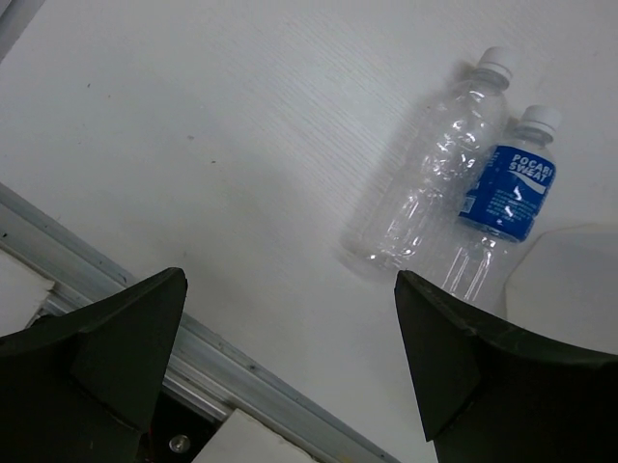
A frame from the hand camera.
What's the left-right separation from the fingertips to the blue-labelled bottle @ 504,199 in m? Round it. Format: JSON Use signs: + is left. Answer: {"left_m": -0.17}
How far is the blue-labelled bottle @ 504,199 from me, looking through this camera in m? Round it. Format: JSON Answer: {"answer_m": 0.31}
